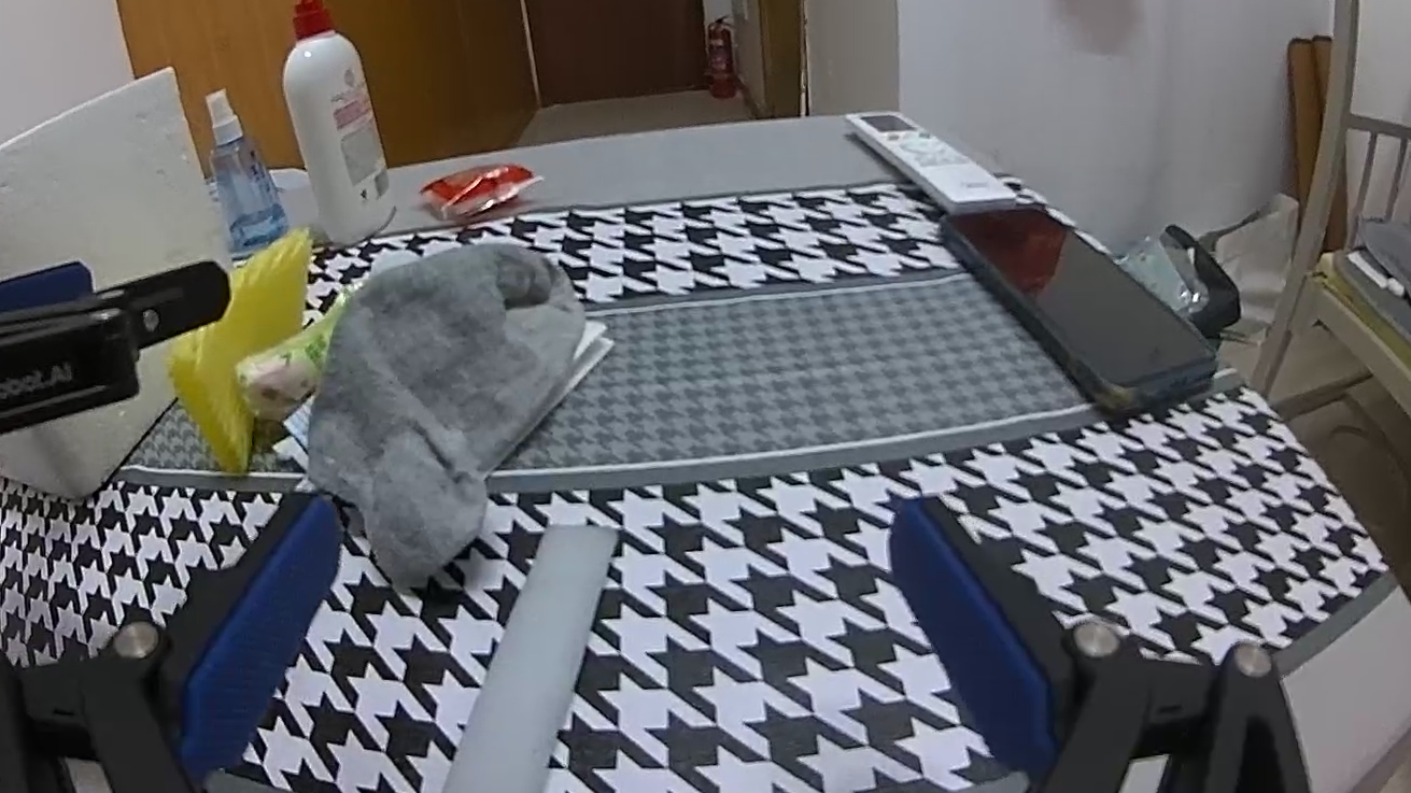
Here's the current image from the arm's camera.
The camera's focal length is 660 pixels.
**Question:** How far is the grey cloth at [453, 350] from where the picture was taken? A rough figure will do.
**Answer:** From the viewpoint of this photo, the grey cloth at [453, 350] is 9 inches away.

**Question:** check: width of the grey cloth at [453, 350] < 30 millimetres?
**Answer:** No.

